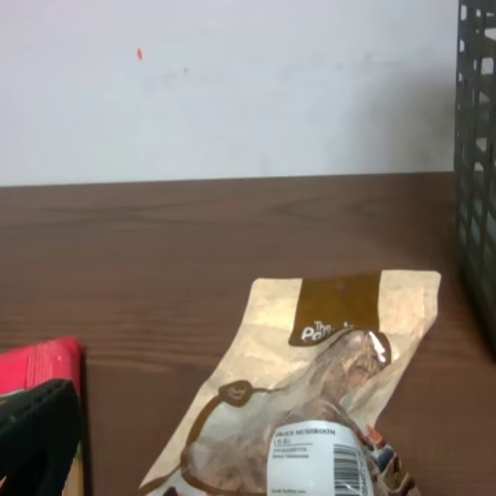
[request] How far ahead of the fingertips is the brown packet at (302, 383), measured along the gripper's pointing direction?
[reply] 5.8 inches.
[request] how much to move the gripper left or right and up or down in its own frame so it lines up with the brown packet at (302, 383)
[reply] Right: 0.3 inches; down: 5.1 inches.
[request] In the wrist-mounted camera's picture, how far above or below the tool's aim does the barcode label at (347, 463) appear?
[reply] Down: 4.2 inches.
